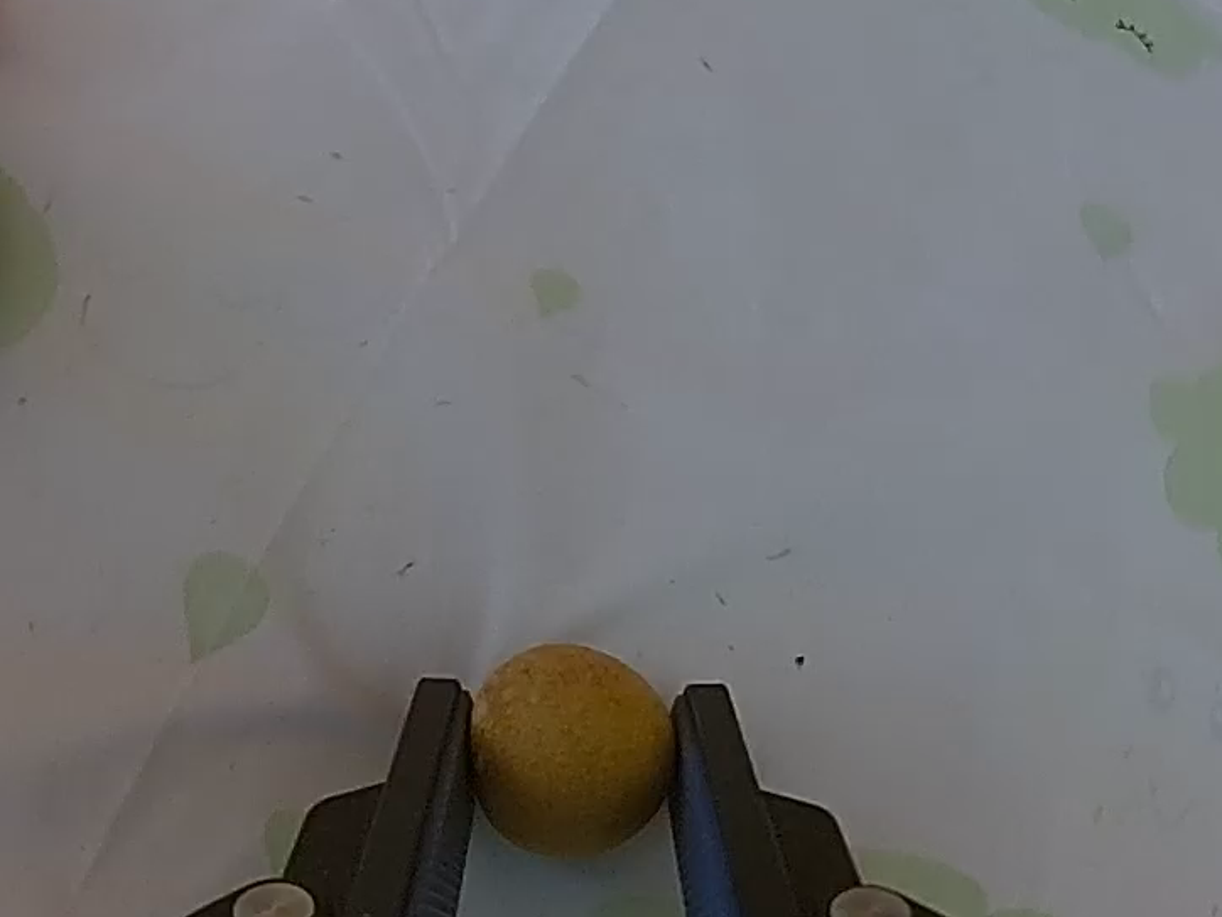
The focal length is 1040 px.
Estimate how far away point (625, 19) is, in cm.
16.6
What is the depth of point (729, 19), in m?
0.171
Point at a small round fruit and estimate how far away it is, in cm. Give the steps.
Position in the image: (571, 733)
Opposite edges: (572, 645), (572, 857)
Apparent size = 857 - 645 = 212 px
Actual size ≈ 2.4 cm
Distance from the camera = focal length · actual size / apparent size = 1040 · 2.4 / 212 = 11.8 cm
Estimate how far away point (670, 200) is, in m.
0.154
